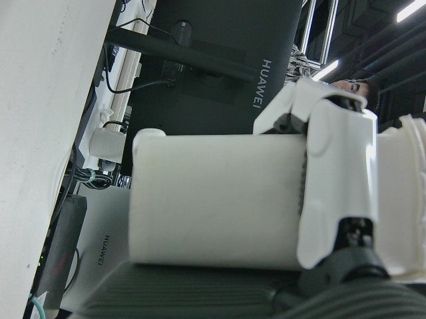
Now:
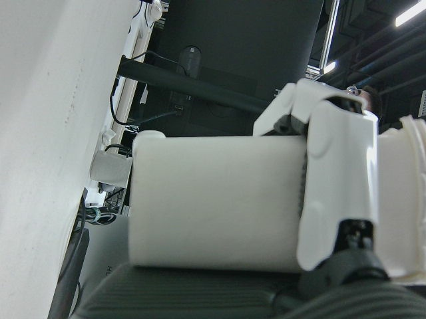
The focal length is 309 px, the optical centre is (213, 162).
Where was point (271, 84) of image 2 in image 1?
[260, 56]
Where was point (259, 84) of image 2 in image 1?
[248, 55]
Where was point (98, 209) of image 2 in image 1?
[93, 170]
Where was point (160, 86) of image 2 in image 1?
[151, 54]
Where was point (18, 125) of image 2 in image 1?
[6, 31]
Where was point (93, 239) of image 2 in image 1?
[91, 210]
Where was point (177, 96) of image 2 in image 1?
[169, 67]
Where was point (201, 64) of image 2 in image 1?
[192, 37]
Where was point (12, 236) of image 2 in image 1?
[2, 141]
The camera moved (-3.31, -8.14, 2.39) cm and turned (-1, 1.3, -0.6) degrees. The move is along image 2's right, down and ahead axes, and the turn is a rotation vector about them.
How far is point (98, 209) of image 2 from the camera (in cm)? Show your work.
In image 1: (93, 170)
Lens distortion: small
With the camera's turn undone = (93, 170) rotated by (1, -1.3, 0.6) degrees = (85, 163)
Disparity in y = 163 - 209 = -46 px
Pixels from centre = 163 - 162 = 1 px
Depth = (focal length * move down - pixels from centre * move ahead) / disparity = (309 * (-8.14) - 1 * 2.39) / (-46) = (-2515.26 - 2.39) / (-46) = -2517.65 / (-46) = 54.7 cm
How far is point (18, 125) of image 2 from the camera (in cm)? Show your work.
In image 1: (6, 31)
Lens distortion: small
With the camera's turn undone = (6, 31) rotated by (1, -1.3, 0.6) degrees = (-5, 20)
Disparity in y = 20 - 125 = -105 px
Pixels from centre = 20 - 162 = -142 px
Depth = (focal length * move down - pixels from centre * move ahead) / disparity = (309 * (-8.14) - (-142) * 2.39) / (-105) = (-2515.26 - (-339.38)) / (-105) = -2175.88 / (-105) = 20.7 cm
